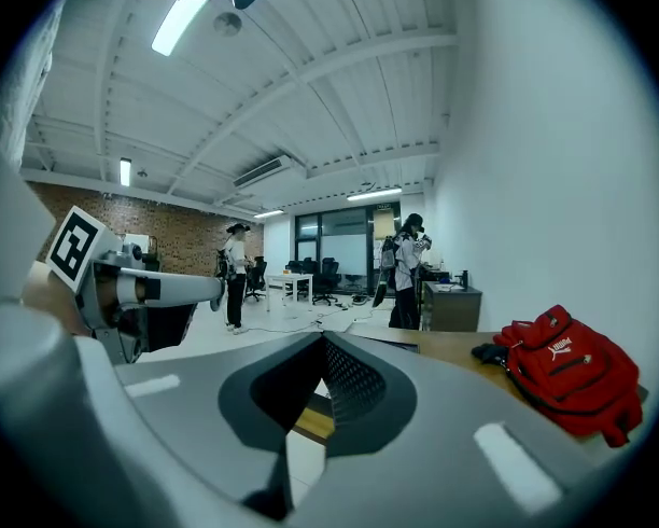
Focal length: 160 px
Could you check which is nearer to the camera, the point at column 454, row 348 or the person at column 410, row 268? The point at column 454, row 348.
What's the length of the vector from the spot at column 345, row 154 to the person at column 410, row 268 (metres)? 2.17 m.
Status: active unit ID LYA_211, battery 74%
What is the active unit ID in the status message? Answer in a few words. LYA_211
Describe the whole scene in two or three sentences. A wide-angle view shows a bright room with a white ribbed ceiling, a brick wall on the left and a plain pale wall on the right. Two people stand in the background near a white table and dark office chairs, while a red bag lies on a surface at the right. Grey gripper parts fill the foreground, and a black-and-white square marker is on the left.
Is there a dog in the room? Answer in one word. No
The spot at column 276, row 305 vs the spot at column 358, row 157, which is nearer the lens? The spot at column 358, row 157.
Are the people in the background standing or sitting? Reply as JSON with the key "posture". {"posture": "standing"}
